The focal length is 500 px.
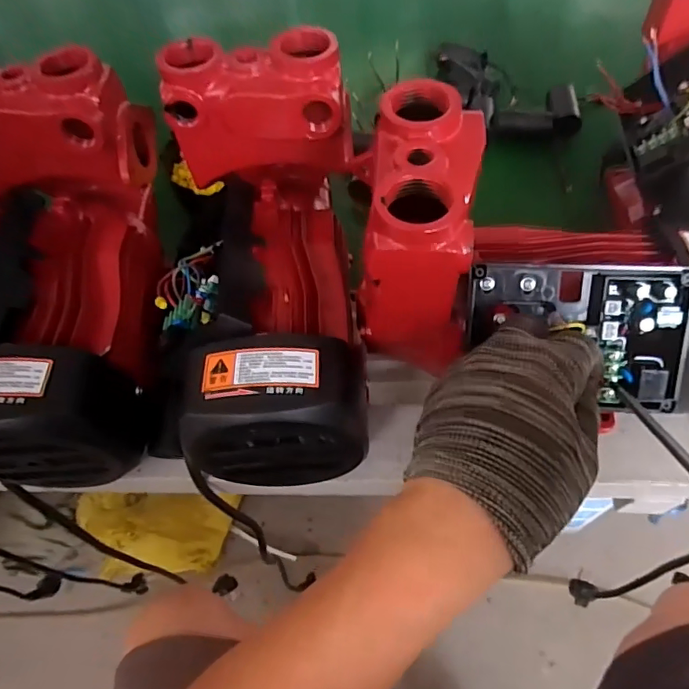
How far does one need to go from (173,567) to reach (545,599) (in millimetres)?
736

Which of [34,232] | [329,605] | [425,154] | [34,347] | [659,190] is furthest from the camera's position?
[659,190]

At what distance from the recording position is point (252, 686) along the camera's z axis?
0.217 m

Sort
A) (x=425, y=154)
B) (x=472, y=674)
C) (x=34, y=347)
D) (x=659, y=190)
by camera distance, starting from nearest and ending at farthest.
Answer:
(x=425, y=154)
(x=34, y=347)
(x=659, y=190)
(x=472, y=674)

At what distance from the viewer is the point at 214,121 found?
318mm

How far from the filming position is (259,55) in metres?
0.312

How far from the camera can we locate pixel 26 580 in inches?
40.10

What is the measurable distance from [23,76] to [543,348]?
350 mm

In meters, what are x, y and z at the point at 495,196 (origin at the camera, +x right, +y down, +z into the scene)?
(0.154, -0.151, 0.509)

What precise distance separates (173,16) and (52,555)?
1.624 meters

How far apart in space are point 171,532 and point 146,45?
4.983ft

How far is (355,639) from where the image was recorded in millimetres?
211

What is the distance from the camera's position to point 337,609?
0.712 ft

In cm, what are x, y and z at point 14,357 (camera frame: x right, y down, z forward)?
(-19.1, 0.7, 28.9)

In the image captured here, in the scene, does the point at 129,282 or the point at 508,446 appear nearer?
the point at 508,446

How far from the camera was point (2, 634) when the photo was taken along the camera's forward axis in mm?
1126

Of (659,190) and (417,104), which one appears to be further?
(659,190)

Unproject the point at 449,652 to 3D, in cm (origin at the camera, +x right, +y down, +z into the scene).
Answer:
(18.8, 55.1, 89.2)

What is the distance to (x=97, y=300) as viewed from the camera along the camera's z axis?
0.342 meters

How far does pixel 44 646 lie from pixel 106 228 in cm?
120.4

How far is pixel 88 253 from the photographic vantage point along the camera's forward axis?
354mm

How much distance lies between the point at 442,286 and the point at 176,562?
0.967 metres

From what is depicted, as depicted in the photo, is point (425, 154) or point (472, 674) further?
point (472, 674)
